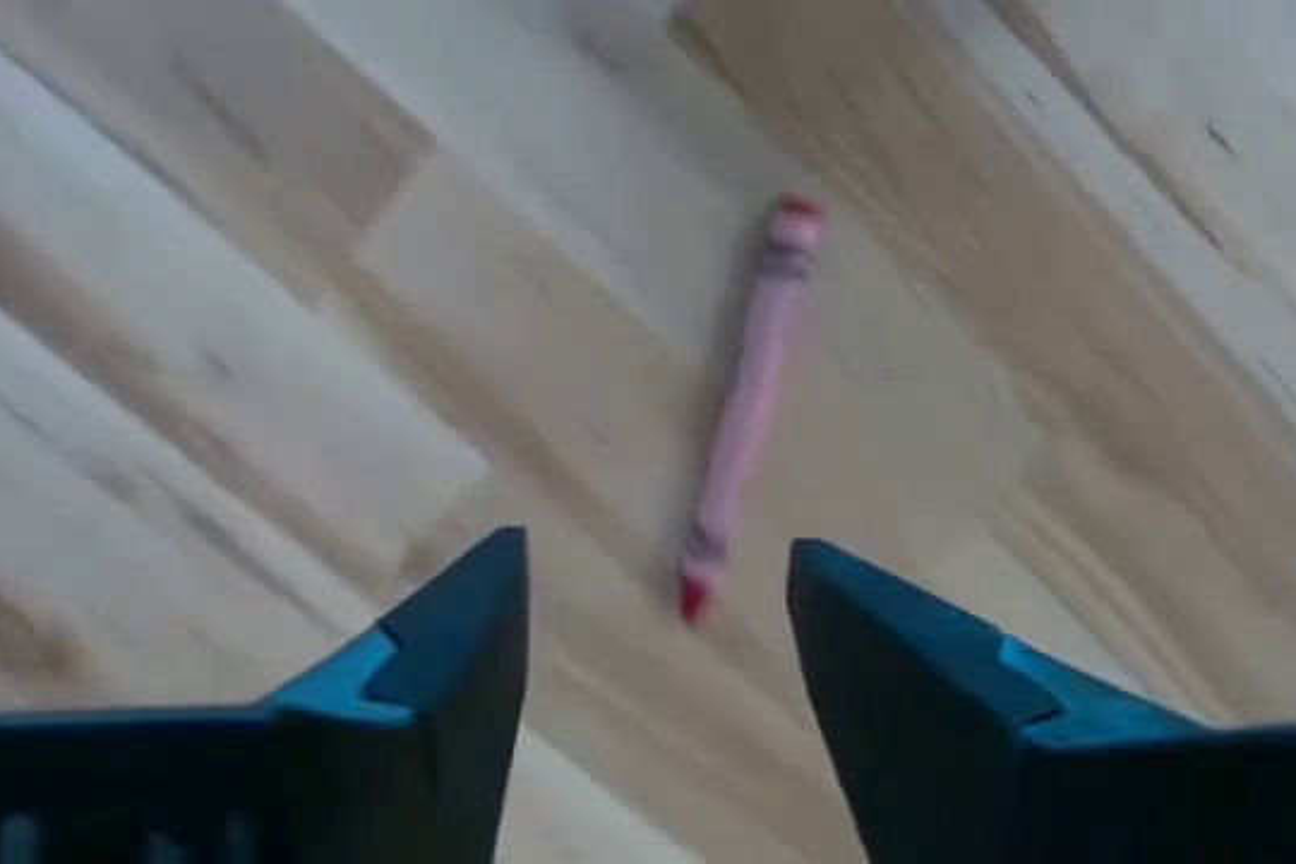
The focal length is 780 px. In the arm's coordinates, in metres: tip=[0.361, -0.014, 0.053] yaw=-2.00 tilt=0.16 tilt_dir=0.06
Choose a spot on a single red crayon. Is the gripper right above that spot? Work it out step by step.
Single red crayon: at (747, 409)
Going straight down, the gripper lands at: (678, 458)
Error right in the image ≈ 0.014 m
Error up in the image ≈ 0.011 m
Image right, in the arm's axes = (cos(yaw), sin(yaw)) = (cos(-2.00), sin(-2.00)) = (-0.416, -0.909)
Image up, in the arm's axes = (-sin(yaw), cos(yaw)) = (0.909, -0.416)
Move = error right * image right + error up * image up = 0.014 * (-0.416, -0.909) + 0.011 * (0.909, -0.416) = (0.004, -0.017) m
New position = tip + move = (0.361, -0.014) + (0.004, -0.017) = (0.365, -0.031) m
Distance to move = sqrt(0.004^2 + (-0.017)^2) = 0.017 m
Lined up (within 0.02 m)? 0.017 < 0.02, so yes
